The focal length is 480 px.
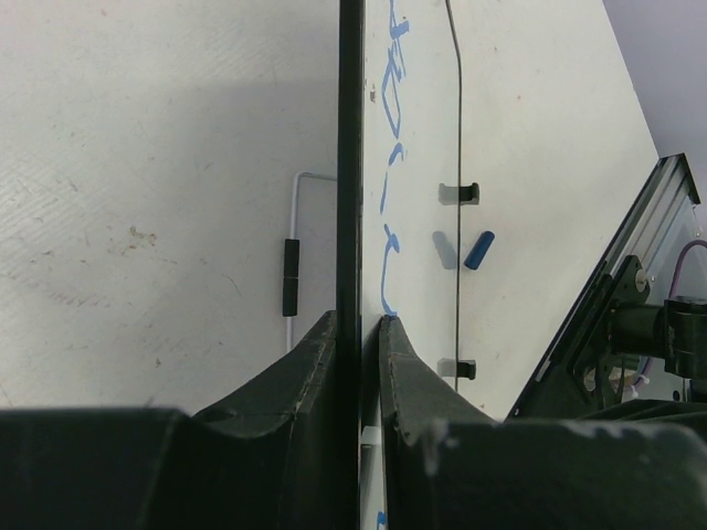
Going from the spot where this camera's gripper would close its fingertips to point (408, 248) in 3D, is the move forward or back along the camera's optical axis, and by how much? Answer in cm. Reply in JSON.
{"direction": "forward", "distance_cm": 3.1}

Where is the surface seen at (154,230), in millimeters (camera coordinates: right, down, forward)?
(-117, -20, 286)

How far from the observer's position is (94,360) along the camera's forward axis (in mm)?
270

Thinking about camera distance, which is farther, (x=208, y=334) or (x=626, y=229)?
(x=626, y=229)

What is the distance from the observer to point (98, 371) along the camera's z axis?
27.1 centimetres

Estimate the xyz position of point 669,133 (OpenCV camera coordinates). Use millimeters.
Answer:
(450, -188, 653)

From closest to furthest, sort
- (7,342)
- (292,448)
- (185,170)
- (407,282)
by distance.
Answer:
(292,448)
(407,282)
(7,342)
(185,170)

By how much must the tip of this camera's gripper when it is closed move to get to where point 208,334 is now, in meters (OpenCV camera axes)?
(-0.093, 0.025, 0.155)

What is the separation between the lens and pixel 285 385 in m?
0.090

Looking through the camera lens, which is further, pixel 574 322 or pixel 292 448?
pixel 574 322

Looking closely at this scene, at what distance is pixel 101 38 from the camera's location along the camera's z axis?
270 millimetres

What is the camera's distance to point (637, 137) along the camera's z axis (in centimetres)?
60.8

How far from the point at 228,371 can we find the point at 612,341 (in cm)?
45.7

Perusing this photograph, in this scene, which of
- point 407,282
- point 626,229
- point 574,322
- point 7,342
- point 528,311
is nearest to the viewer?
point 407,282

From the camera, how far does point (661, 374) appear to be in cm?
63.7

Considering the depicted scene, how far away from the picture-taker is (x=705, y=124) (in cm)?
61.8

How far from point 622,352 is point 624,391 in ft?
0.209

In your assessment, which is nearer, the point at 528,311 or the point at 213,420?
the point at 213,420

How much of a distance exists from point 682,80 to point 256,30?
22.52 inches

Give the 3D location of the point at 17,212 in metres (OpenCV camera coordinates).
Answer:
(-0.171, -0.027, 0.250)

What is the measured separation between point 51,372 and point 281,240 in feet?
0.497

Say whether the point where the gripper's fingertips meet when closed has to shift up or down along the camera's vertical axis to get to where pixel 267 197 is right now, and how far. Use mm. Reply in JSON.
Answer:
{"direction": "up", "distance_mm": 64}

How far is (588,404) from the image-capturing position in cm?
54.2

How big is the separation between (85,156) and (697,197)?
79.9 centimetres

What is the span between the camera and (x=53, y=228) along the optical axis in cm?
25.9

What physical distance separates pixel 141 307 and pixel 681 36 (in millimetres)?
672

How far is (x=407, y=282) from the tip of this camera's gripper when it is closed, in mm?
36
